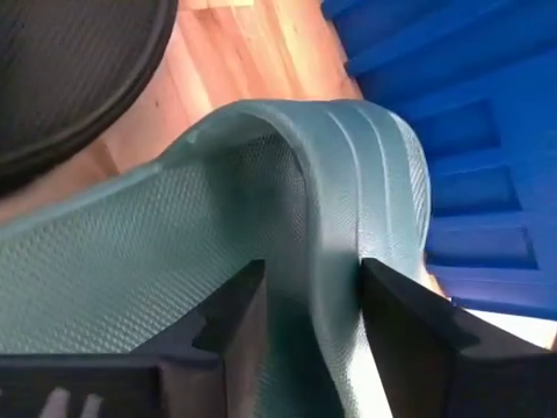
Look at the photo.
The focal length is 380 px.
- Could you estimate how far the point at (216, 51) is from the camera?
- 14.8cm, roughly.
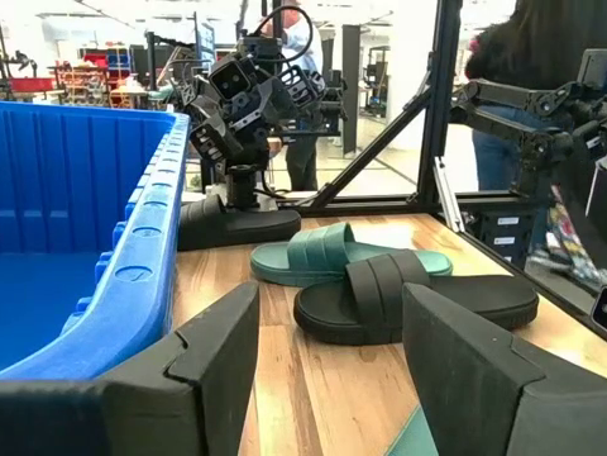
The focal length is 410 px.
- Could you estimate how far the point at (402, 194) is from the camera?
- 87.7cm, roughly.
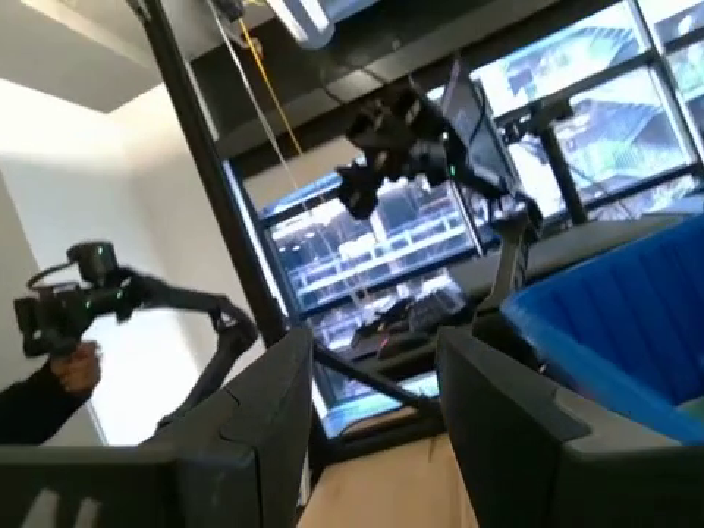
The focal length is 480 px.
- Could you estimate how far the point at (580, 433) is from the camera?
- 6.2cm, roughly.
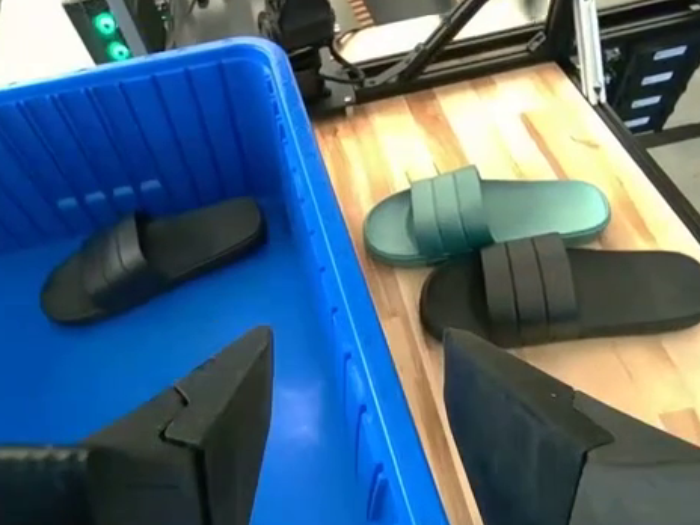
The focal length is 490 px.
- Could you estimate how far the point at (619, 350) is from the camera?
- 47.3cm, roughly.
